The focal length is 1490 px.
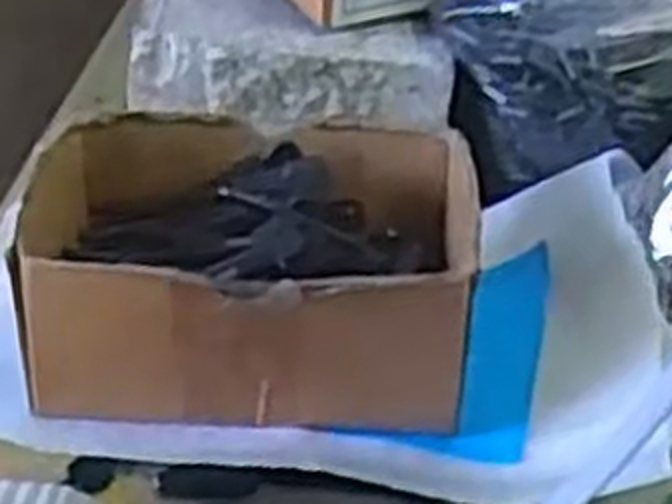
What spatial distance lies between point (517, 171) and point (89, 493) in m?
0.247

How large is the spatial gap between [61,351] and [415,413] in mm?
127

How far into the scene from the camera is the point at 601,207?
1.899ft

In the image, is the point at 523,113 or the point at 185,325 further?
the point at 523,113

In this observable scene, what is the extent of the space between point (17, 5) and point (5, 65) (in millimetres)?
144

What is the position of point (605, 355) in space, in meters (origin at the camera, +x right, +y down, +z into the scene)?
(0.097, 0.037, 0.541)

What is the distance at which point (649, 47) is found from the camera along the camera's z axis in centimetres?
61.3

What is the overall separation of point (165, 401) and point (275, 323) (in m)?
0.054

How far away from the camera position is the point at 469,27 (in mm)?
633

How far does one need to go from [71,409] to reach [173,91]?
0.561ft

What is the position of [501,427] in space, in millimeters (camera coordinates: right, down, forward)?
(60, 64, 544)

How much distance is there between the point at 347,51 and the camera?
2.083 ft

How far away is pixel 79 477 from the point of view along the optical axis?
519mm

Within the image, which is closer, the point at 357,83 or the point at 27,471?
the point at 27,471

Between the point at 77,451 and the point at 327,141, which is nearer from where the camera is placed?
the point at 77,451

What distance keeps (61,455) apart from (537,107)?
0.245m

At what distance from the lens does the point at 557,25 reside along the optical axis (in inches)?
24.20

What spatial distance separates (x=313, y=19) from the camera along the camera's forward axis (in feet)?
2.125

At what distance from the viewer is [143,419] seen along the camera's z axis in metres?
0.528

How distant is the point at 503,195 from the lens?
0.657 metres

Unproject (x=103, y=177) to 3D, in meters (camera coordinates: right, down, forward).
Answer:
(-0.094, -0.030, 0.594)
